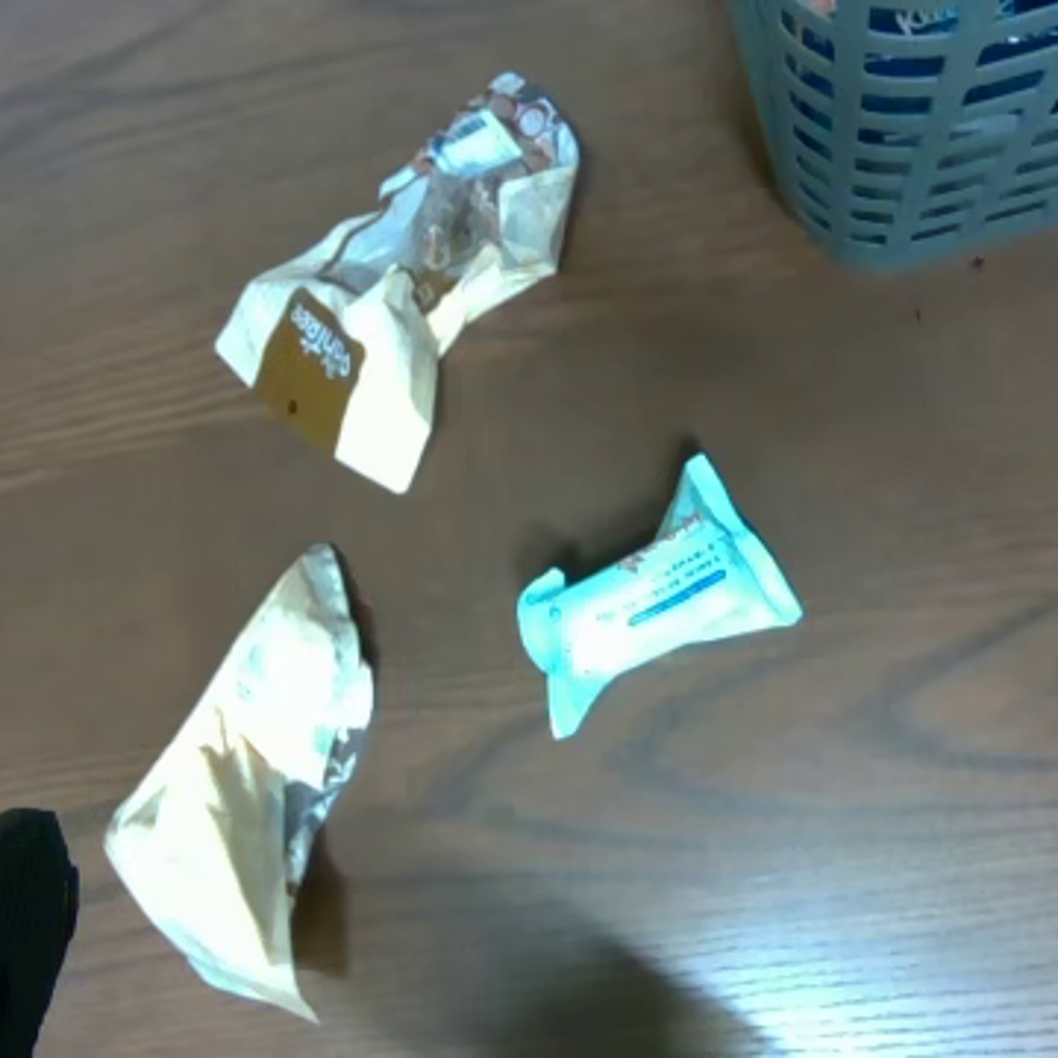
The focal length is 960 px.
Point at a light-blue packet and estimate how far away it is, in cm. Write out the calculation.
Position in the image: (700, 589)
Edges: (528, 648), (754, 535)
Size in the image = sqrt((754 - 528)^2 + (648 - 535)^2) = 253 px
Actual size ≈ 11.4 cm
Distance = focal length * actual size / size in the image = 960 * 11.4 / 253 = 43.3 cm
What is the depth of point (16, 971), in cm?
8.5
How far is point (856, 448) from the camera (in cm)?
45.3
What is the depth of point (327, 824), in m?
0.472
